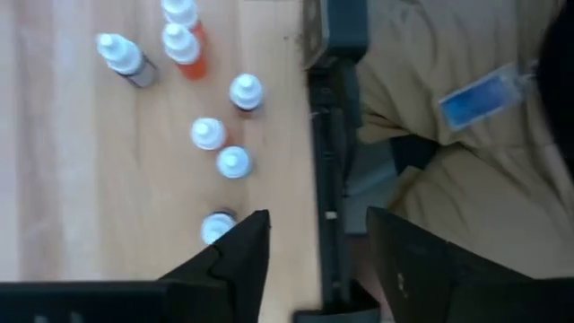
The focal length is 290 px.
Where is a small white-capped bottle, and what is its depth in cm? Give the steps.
Pixel: (208, 134)
Edges: (208, 117), (208, 149)
Span in pixels = 149 - 117 = 32 px
True span ≈ 1.7 cm
Depth = focal length · true span / span in pixels = 290 · 1.7 / 32 = 15.4 cm
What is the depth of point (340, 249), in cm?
20.0
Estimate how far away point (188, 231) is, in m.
0.19
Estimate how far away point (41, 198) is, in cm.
17.8
